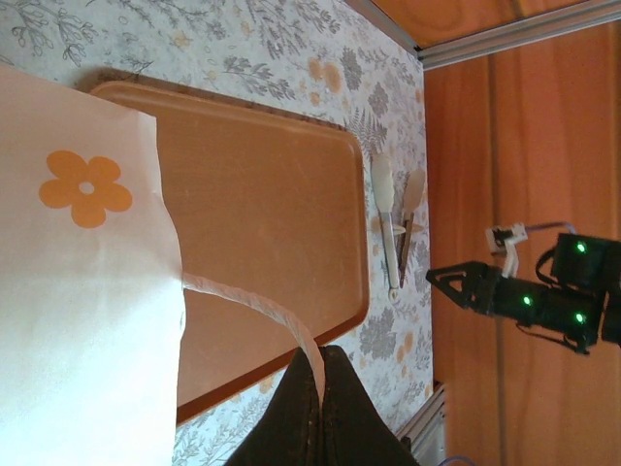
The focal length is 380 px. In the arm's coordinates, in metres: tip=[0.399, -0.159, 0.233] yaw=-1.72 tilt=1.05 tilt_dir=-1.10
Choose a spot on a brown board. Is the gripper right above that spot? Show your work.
Brown board: at (264, 188)
Spot straight below the gripper: (15, 304)
Gap right in the image ~ 0.211 m
Gap up in the image ~ 0.102 m
Image right, in the arm's axes = (cos(yaw), sin(yaw)) = (cos(-1.72), sin(-1.72)) = (-0.149, -0.989)
Image up, in the arm's axes = (-sin(yaw), cos(yaw)) = (0.989, -0.149)
Move = gap right * image right + gap up * image up = 0.211 * (-0.149, -0.989) + 0.102 * (0.989, -0.149) = (0.069, -0.224) m
New position = tip + move = (0.399, -0.159) + (0.069, -0.224) = (0.468, -0.383) m
Distance to move = sqrt(0.069**2 + (-0.224)**2) = 0.234 m
Lined up (within 0.02 m)? 0.234 >= 0.02, so no
